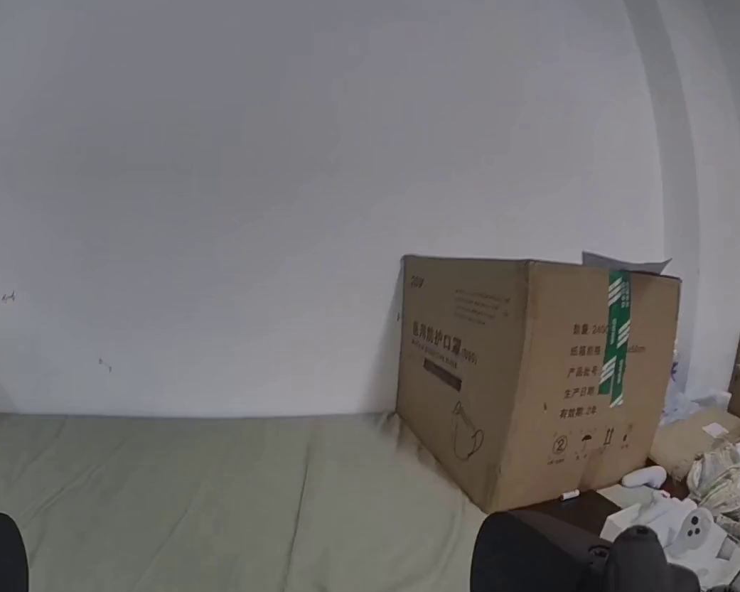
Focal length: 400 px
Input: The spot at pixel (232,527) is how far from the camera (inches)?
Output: It's 24.1 in away.
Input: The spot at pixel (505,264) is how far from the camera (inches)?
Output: It's 30.5 in away.
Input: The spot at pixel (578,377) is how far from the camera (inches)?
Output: It's 29.8 in away.
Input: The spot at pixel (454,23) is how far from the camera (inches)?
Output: It's 49.6 in away.
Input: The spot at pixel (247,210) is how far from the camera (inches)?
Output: It's 43.9 in away.
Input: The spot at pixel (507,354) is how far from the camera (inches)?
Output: It's 29.8 in away.
